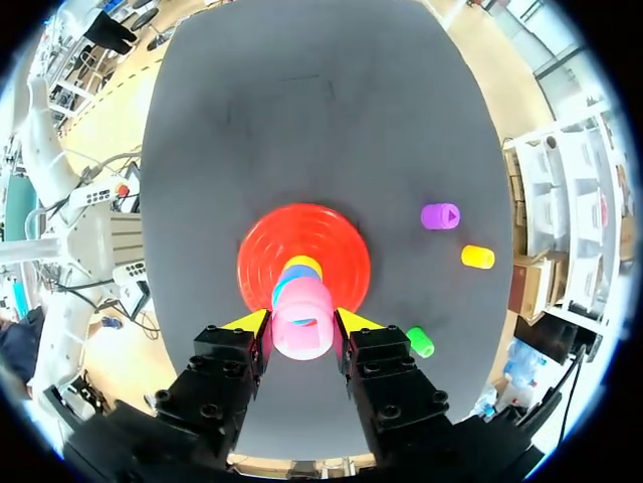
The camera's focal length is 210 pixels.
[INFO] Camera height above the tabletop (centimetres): 27.4
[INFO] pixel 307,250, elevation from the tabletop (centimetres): 2.7
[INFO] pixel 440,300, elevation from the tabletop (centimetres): 0.0
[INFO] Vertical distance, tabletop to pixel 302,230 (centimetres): 2.7
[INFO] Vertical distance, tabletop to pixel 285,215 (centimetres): 2.6
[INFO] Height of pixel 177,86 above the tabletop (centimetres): 0.0
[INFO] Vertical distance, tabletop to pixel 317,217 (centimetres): 2.5
